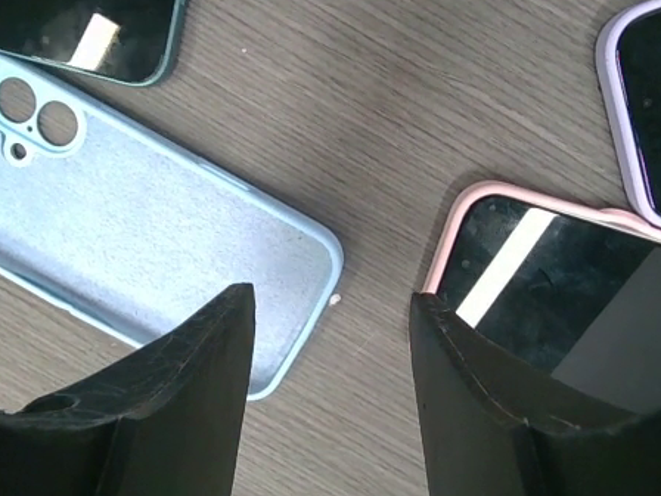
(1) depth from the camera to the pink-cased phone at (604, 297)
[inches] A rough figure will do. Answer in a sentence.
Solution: The pink-cased phone at (604, 297) has a depth from the camera of 8 in.
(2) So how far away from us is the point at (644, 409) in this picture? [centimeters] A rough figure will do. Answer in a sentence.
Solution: The range from the camera to the point at (644, 409) is 21 cm.
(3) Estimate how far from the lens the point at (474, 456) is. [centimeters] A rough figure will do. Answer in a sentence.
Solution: Measured from the camera, the point at (474, 456) is 8 cm away.
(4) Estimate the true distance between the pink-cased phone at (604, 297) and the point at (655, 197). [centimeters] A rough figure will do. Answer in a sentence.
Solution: A straight line from the pink-cased phone at (604, 297) to the point at (655, 197) would be 4 cm long.
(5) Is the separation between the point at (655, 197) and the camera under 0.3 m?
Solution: Yes
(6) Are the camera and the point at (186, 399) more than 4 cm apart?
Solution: Yes
